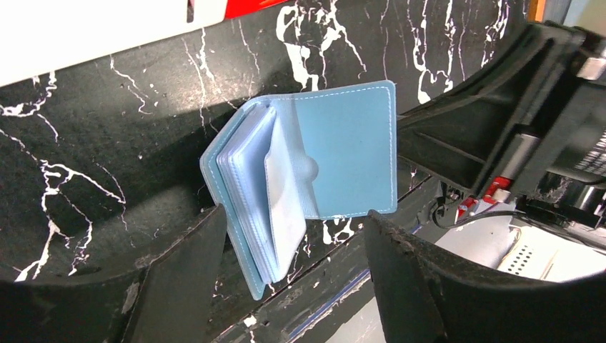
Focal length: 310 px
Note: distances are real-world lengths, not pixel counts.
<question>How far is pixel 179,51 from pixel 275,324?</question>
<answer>about 24.6 cm</answer>
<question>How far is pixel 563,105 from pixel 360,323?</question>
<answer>about 33.7 cm</answer>
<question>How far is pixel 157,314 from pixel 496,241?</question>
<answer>about 78.2 cm</answer>
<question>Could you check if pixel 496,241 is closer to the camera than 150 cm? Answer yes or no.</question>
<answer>yes</answer>
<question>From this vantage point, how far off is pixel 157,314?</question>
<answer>about 7.8 cm</answer>
